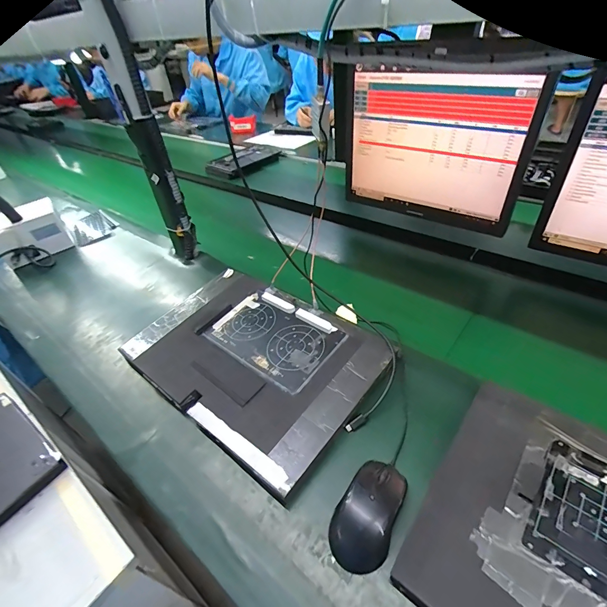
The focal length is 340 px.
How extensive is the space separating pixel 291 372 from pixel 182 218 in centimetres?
41.5

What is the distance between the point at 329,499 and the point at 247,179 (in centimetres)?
105.6

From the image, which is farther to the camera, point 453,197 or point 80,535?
point 453,197

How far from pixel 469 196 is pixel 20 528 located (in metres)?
0.930

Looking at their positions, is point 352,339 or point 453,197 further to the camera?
point 453,197

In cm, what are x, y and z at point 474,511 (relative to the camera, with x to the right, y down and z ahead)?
(17.5, 21.4, 35.1)

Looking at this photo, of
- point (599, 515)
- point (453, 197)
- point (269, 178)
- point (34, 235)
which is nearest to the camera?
point (599, 515)

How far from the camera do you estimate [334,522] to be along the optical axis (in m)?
0.370

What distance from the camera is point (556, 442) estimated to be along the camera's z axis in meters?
0.387

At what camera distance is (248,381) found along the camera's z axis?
0.488 meters

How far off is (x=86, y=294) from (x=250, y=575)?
0.623 meters

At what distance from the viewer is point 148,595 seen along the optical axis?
0.542 m

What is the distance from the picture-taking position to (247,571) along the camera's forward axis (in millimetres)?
356

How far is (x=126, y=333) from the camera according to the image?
24.33 inches

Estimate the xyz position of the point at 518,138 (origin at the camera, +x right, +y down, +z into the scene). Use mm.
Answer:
(352, -270, 560)

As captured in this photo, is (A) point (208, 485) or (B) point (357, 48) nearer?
(B) point (357, 48)

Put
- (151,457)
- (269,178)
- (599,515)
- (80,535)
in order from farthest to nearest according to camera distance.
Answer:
(269,178) > (80,535) > (151,457) > (599,515)

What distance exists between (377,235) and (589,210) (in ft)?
1.260

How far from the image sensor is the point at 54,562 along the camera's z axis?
478 mm

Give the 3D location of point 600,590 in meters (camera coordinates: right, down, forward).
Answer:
(0.259, 0.250, 0.298)

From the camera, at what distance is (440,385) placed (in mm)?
476

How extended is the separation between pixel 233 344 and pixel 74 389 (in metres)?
0.262

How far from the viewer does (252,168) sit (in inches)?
46.33
